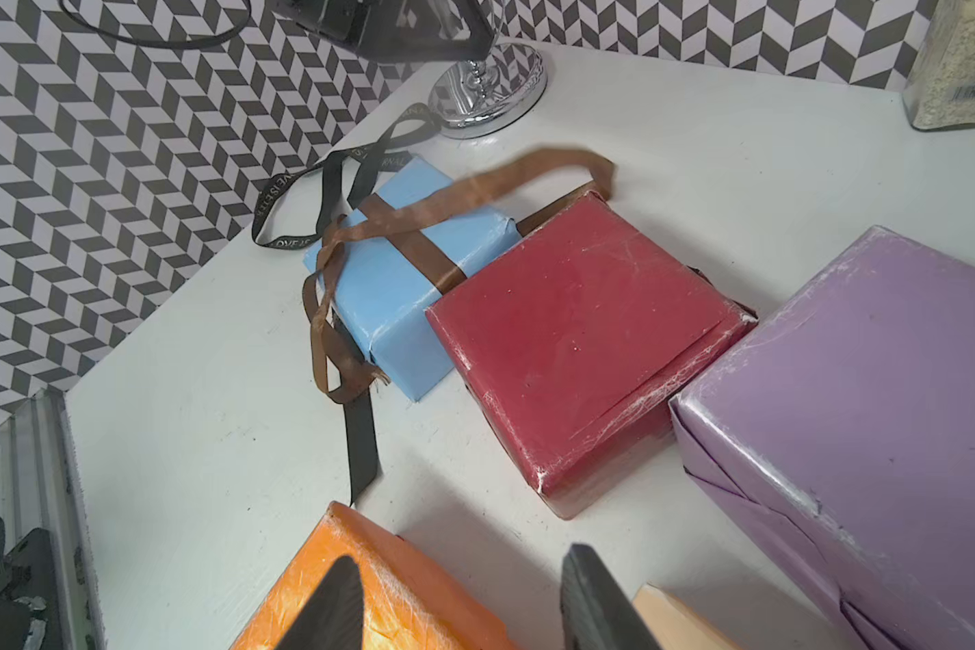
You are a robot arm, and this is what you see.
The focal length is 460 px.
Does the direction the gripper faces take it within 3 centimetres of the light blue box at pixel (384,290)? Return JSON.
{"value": false}
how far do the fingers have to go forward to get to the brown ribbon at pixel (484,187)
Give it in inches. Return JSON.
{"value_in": 11.5}
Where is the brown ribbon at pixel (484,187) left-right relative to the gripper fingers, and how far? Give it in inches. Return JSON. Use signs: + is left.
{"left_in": -1.5}
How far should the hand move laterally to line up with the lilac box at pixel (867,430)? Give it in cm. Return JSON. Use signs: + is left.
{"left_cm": -16.9}
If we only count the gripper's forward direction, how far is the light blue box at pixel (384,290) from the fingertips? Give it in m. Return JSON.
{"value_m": 0.237}
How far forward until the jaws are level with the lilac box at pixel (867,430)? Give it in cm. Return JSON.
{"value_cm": 8.2}
